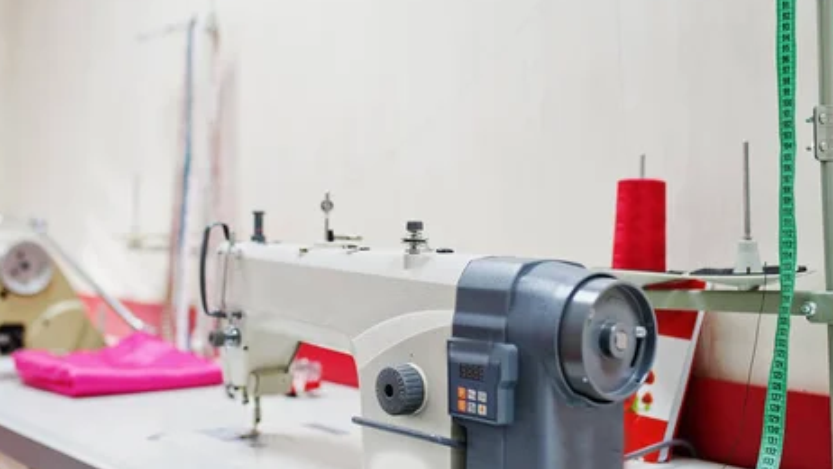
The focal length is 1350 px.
Out of the sewing machine handwheel at 606,340 and the pink fabric, which is closer in? the sewing machine handwheel
What distance separates the control panel from the camera? Round it. 1.3 m
how long is the pink fabric actually, not in the image
Round it. 0.3 m
would the control panel be more than 0.2 m across
(Y/N) N
